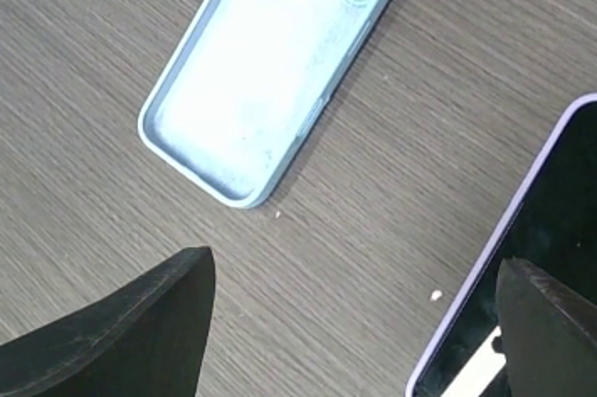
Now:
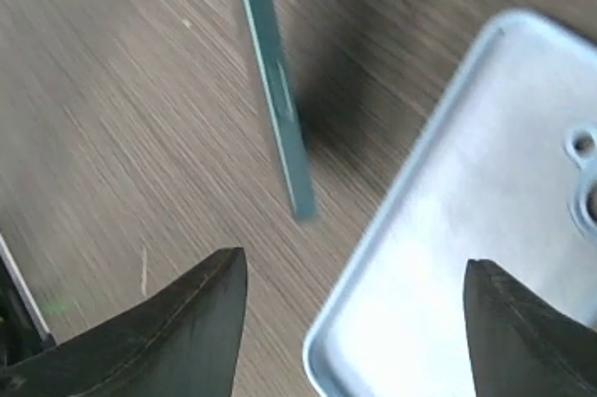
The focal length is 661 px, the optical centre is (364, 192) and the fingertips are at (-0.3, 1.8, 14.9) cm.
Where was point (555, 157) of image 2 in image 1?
out of view
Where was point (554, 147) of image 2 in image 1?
out of view
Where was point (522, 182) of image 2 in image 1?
out of view
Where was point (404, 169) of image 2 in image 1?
out of view
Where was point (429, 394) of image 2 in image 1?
[242, 135]
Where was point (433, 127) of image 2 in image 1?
out of view
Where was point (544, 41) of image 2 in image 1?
out of view
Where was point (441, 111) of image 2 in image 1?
out of view
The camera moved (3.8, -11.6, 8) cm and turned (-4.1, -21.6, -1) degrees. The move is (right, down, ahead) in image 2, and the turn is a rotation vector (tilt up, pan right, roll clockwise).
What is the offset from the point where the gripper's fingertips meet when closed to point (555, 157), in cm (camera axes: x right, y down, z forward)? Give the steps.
Same point in image 1: out of view, so can't triangulate
Estimated depth ≈ 19.2 cm
Right of the camera = (x - centre x) × depth / focal length = (555 - 364) × 19.2 / 661 = 5.5 cm
Down from the camera = (y - centre y) × depth / focal length = (157 - 192) × 19.2 / 661 = -1.0 cm
From the fingertips = (right, down, depth) - fingertips = (5.5, -1.0, 19.2) - (-0.3, 1.8, 14.9) = (5.8, -2.8, 4.3) cm
Between the fingers? no
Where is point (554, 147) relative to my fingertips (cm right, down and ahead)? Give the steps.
Same point in image 1: out of view, so can't triangulate
Estimated depth ≈ 19.3 cm
Right of the camera = (x - centre x) × depth / focal length = (554 - 364) × 19.3 / 661 = 5.5 cm
Down from the camera = (y - centre y) × depth / focal length = (147 - 192) × 19.3 / 661 = -1.3 cm
From the fingertips = (right, down, depth) - fingertips = (5.5, -1.3, 19.3) - (-0.3, 1.8, 14.9) = (5.8, -3.1, 4.4) cm
Between the fingers? no
